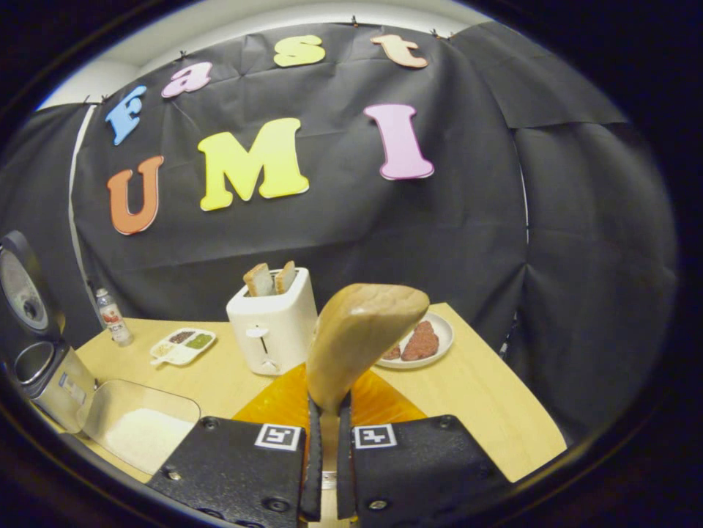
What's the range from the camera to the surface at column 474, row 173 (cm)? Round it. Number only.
64
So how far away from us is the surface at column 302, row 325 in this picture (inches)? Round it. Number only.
15
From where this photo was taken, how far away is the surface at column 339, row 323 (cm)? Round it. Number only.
8
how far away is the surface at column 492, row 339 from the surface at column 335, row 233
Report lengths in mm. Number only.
798
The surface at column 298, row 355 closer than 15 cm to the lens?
No.
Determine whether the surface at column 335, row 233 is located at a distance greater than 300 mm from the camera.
Yes.
